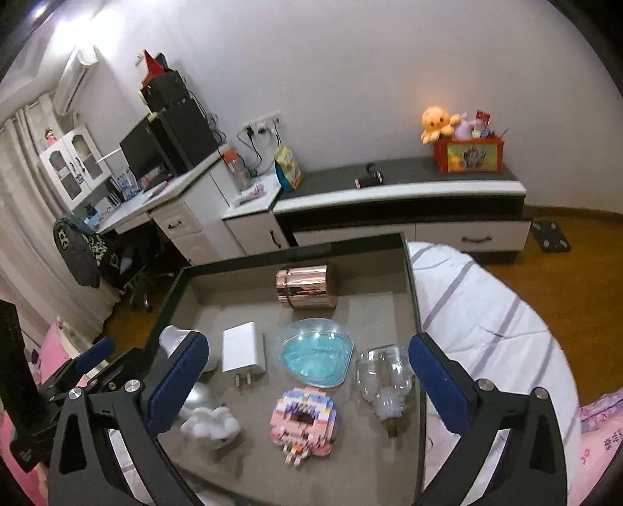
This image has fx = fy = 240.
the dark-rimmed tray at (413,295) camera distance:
0.17 m
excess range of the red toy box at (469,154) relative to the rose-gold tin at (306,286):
0.55 m
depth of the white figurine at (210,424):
0.15 m
